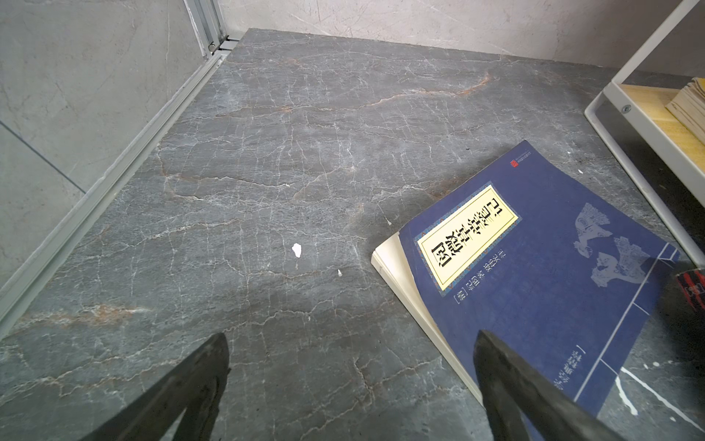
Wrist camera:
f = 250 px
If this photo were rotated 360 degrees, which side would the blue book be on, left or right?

right

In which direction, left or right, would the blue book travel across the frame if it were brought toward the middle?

left

